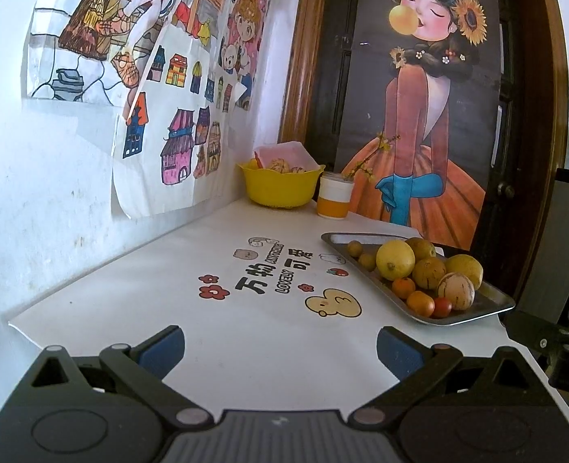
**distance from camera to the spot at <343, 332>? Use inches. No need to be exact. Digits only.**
10

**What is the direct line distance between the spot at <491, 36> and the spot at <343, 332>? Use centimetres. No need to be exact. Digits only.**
129

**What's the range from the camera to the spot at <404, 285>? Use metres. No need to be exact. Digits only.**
0.34

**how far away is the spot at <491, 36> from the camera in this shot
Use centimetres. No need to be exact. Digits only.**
80

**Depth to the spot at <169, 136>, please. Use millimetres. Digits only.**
378

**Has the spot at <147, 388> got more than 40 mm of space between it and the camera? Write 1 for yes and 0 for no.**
1

